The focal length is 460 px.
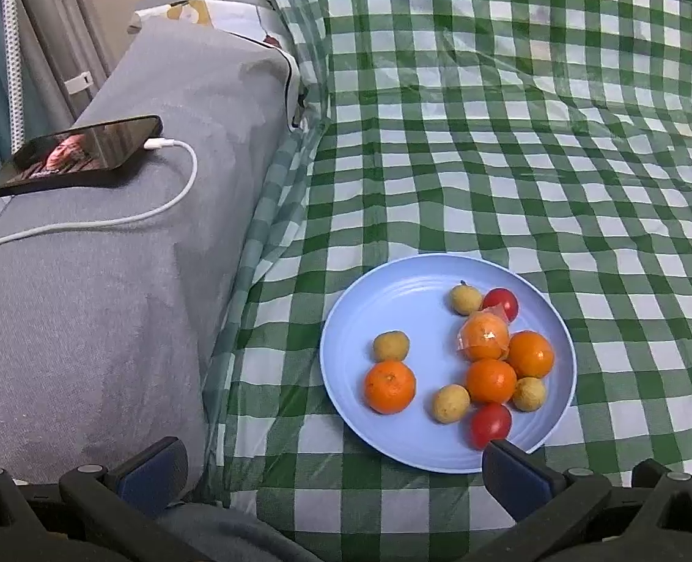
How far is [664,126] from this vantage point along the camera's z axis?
0.559 m

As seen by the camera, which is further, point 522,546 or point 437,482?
point 437,482

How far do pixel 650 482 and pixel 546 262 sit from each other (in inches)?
14.13

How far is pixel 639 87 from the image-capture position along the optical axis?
57.9 cm

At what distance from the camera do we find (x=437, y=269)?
39.7 cm

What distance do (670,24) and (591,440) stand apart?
0.681 meters

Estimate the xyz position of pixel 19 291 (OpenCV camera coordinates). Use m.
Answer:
(-0.198, 0.000, 0.226)

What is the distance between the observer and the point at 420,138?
57.4cm

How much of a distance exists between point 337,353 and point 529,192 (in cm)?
30.9

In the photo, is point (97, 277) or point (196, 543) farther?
point (97, 277)

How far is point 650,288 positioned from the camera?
0.386 metres

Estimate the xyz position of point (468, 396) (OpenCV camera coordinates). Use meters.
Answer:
(0.087, 0.080, 0.306)

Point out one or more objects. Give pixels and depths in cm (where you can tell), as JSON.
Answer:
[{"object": "black phone", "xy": [74, 154], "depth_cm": 30.1}, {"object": "light blue plate", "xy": [367, 314], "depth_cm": 37.5}, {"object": "checked cloth", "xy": [595, 169], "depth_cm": 51.0}, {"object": "white charging cable", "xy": [87, 226]}, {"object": "grey padded armrest", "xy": [62, 304], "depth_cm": 22.9}]

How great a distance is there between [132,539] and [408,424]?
0.888 ft

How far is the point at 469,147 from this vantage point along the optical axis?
551mm

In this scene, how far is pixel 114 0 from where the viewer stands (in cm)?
75.8

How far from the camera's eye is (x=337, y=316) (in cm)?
36.0

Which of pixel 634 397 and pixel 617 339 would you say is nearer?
pixel 634 397
